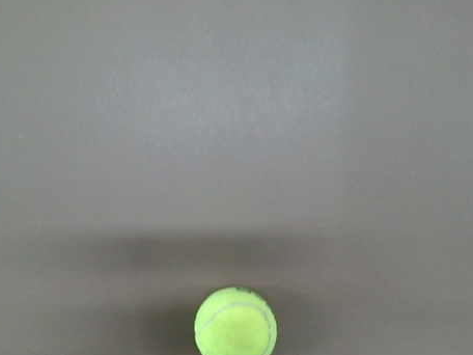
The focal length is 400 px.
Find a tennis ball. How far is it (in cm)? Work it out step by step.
Location: (234, 322)
Edge pixels: (195, 330), (276, 330)
Size in the image = 276 − 195 = 81 px
Physical size ≈ 6.3 cm
Distance from the camera = focal length × physical size / size in the image = 400 × 6.3 / 81 = 31.1 cm
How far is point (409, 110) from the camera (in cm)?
32.8
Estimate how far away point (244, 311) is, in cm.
30.5
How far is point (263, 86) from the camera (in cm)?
32.6
